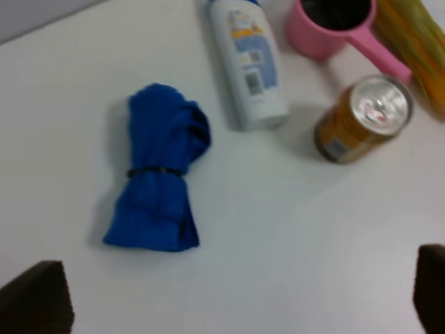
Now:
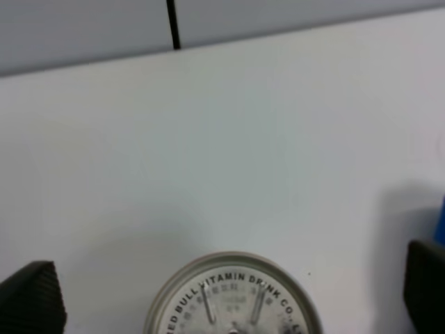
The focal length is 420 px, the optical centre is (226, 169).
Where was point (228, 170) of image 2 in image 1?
[1, 120]
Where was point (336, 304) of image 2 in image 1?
[87, 172]
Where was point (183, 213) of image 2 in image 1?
out of view
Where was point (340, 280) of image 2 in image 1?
[86, 159]
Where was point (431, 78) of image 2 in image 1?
[118, 24]
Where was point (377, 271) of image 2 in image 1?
[107, 148]
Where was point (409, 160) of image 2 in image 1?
[114, 80]
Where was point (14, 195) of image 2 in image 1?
out of view
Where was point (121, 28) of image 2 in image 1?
out of view
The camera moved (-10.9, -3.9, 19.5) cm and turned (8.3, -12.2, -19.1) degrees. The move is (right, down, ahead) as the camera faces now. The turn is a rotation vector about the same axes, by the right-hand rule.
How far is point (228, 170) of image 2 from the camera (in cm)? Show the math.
In image 1: (1, 120)
Lens distortion: small
Without the rotation = (1, 120) rotated by (-8.3, 12.2, 19.1) degrees = (122, 131)
Parallax in x = 122 − 228 = -106 px
Pixels from centre = 122 − 226 = -104 px
Depth = (focal length × move right − pixels from centre × move ahead) / parallax = (420 × (-10.9) − (-104) × 19.5) / (-106) = (-4578 − (-2028)) / (-106) = -2550 / (-106) = 24.1 cm
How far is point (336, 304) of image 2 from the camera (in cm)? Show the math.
In image 1: (87, 172)
Lens distortion: small
Without the rotation = (87, 172) rotated by (-8.3, 12.2, 19.1) degrees = (176, 201)
Parallax in x = 176 − 336 = -160 px
Pixels from centre = 176 − 226 = -50 px
Depth = (focal length × move right − pixels from centre × move ahead) / parallax = (420 × (-10.9) − (-50) × 19.5) / (-160) = (-4578 − (-975)) / (-160) = -3603 / (-160) = 22.5 cm
